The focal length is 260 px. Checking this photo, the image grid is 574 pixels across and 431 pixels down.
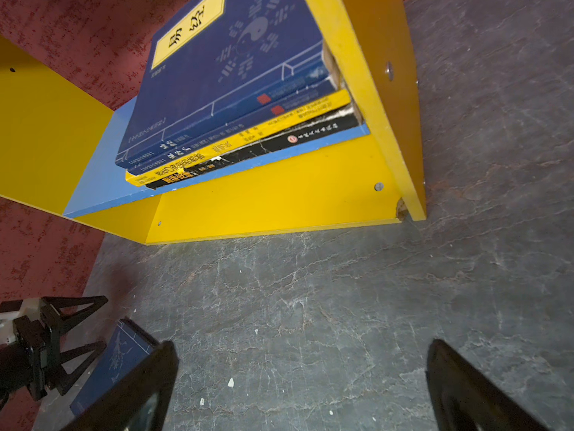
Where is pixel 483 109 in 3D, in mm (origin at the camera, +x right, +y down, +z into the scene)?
(196, -99, 245)

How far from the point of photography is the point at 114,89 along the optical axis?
595mm

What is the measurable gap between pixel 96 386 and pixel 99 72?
0.562m

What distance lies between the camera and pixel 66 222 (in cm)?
66.4

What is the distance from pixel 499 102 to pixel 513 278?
16.0 cm

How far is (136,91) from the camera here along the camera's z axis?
0.592 m

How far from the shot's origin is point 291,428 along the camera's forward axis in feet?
0.793

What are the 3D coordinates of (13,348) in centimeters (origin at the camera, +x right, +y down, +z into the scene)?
(-36.4, 16.5, 36.0)

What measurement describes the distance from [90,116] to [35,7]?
0.191 meters

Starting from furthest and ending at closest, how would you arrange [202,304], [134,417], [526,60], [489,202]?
[202,304] → [526,60] → [489,202] → [134,417]

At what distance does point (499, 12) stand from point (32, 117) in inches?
25.14

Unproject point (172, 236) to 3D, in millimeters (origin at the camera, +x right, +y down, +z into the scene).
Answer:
(-203, 35, 467)

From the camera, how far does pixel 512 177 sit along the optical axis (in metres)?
0.211

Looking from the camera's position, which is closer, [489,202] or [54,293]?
[489,202]

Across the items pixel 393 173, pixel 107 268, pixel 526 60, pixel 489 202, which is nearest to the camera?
pixel 393 173

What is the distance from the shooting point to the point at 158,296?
1.455 ft

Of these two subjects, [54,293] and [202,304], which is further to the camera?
[54,293]

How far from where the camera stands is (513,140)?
0.723 feet

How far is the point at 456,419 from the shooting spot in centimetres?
7.4

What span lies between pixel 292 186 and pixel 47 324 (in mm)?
371

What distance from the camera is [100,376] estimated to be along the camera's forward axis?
0.431m

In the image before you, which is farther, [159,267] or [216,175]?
[159,267]

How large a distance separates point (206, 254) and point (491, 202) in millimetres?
368
